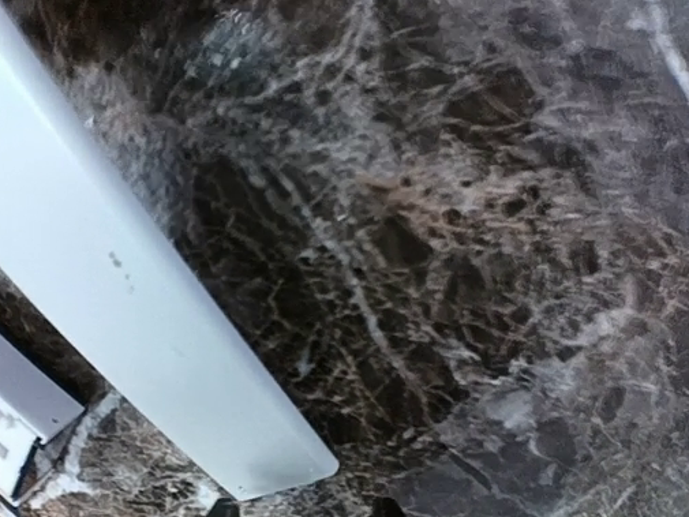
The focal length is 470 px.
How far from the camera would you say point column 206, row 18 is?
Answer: 9.0 centimetres.
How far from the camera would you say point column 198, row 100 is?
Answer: 9.3 centimetres.
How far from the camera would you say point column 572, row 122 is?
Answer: 9.3 centimetres.
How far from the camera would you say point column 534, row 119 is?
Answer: 9.3 centimetres.
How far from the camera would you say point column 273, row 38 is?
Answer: 9.1 centimetres.
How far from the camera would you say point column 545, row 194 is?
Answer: 9.6 centimetres.
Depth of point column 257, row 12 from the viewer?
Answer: 9.0 centimetres.
